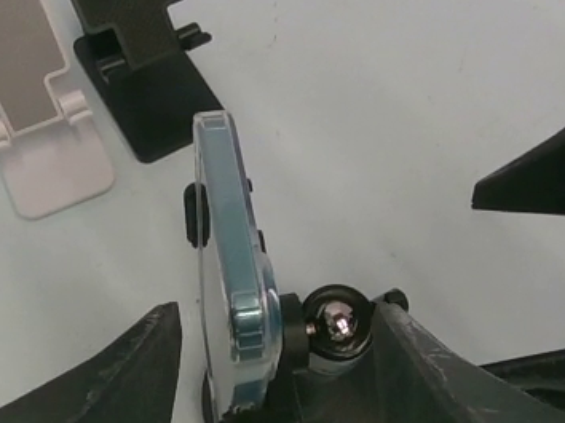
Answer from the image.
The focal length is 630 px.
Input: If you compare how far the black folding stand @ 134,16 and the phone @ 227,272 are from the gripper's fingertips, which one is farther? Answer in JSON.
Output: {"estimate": "black folding stand"}
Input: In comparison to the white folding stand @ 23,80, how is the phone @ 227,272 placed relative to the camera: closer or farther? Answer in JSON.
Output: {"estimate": "closer"}
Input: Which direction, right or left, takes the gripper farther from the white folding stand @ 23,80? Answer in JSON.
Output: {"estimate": "right"}
